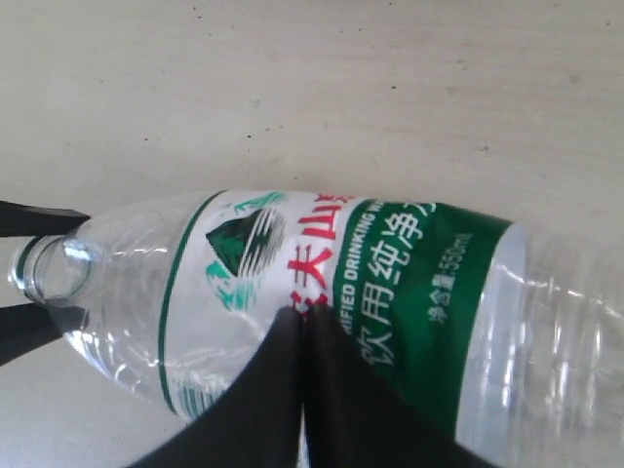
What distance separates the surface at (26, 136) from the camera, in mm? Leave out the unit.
295

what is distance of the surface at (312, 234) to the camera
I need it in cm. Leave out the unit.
12.4

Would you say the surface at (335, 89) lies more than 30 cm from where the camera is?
no

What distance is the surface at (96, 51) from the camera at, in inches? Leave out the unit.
10.9

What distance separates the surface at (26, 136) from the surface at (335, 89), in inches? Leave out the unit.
8.3

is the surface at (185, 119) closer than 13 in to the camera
yes

